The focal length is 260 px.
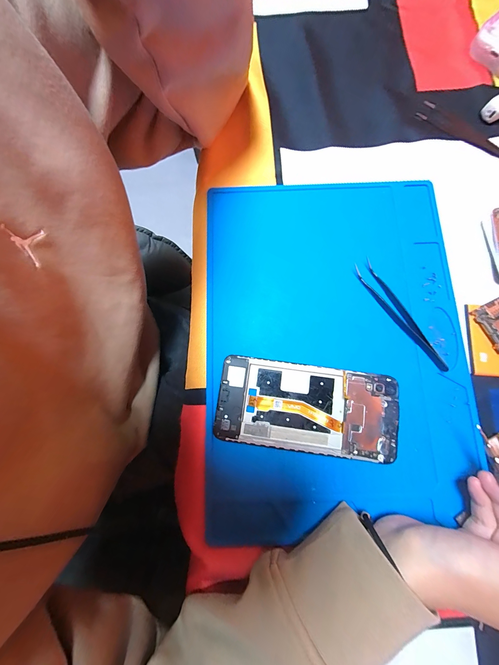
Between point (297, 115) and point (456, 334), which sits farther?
point (297, 115)

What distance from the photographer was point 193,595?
0.658 ft

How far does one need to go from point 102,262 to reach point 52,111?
0.12m

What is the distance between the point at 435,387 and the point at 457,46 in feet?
1.32

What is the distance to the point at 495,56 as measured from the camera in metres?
0.29

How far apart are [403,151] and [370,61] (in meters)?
0.12

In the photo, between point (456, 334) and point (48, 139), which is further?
point (456, 334)

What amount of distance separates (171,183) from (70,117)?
1.12 m

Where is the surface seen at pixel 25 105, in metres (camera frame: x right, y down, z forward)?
(-0.148, -0.150, 0.175)

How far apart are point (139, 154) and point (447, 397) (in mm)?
377

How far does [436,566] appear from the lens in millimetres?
150

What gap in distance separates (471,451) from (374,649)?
15.7cm

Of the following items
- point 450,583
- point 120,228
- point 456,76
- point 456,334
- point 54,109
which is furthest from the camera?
point 456,76

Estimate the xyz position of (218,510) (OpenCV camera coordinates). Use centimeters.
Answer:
(-2.5, 14.3, 21.2)

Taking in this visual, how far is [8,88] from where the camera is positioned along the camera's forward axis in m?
0.17

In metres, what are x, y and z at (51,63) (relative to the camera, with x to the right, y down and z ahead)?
(-0.128, -0.173, 0.170)

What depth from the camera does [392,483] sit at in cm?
21.6

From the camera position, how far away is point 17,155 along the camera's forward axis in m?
0.18

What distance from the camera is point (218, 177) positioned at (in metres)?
0.27

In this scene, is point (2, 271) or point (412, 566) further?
point (2, 271)

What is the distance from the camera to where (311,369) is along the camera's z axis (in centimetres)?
23.0

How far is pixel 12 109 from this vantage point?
0.17 metres

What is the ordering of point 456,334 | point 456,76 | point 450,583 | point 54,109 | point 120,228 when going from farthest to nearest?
point 456,76 → point 120,228 → point 456,334 → point 54,109 → point 450,583
